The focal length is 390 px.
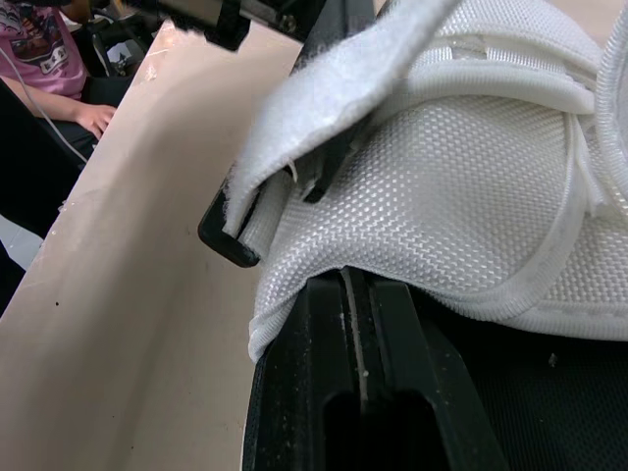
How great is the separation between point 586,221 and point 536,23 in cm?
4.5

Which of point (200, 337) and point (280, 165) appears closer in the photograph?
point (280, 165)

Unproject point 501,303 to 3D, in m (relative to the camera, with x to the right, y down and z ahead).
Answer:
(0.034, 0.012, 0.070)

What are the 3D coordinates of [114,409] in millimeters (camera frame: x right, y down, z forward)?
(-65, 55, 122)

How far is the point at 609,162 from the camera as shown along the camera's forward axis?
0.083 meters

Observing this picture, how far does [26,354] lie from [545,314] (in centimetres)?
17.6

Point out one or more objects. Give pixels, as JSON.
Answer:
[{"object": "person", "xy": [54, 58]}]

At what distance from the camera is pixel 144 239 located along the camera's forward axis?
7.20 inches

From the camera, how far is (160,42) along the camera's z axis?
43.1cm

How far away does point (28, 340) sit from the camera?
0.154 m

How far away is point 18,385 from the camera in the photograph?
5.46 inches

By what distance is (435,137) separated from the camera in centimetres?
7.4

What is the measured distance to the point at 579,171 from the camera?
0.083 m

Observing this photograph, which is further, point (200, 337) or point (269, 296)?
point (200, 337)

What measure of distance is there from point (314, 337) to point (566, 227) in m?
0.057

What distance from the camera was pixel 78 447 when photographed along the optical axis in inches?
4.56

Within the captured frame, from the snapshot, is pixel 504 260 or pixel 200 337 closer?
pixel 504 260
